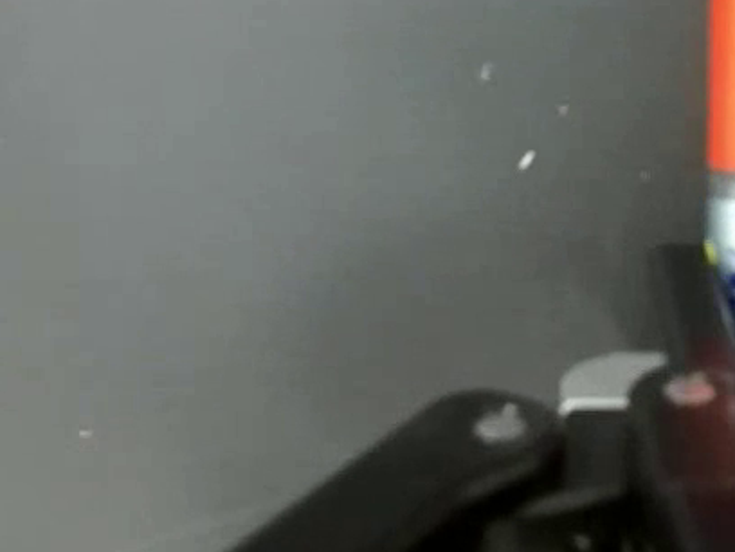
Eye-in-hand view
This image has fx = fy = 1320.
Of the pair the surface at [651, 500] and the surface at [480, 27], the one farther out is the surface at [480, 27].
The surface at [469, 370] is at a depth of 18.9 cm.
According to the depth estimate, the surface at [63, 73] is 19.4 cm from the camera.
